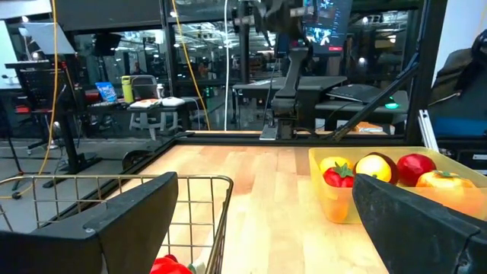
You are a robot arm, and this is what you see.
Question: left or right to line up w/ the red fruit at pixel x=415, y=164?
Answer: right

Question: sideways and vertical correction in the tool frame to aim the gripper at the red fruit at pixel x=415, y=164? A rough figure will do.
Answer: right by 10 in, down by 5 in

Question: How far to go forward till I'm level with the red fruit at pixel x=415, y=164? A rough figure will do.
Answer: 10 in

